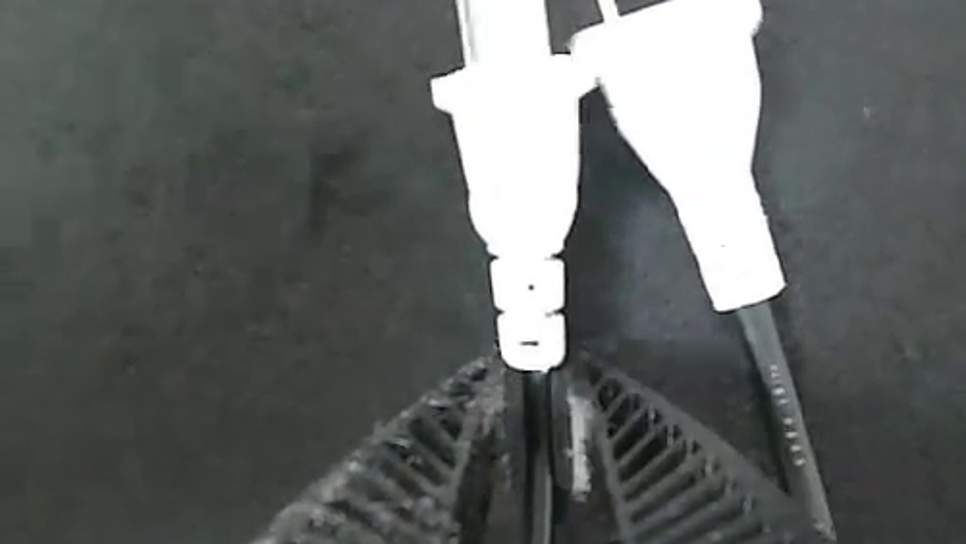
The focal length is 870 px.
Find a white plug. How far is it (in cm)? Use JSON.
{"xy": [675, 64], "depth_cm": 11.7}
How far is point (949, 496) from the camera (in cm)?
12.6
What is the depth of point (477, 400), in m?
0.116
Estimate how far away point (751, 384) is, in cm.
12.6
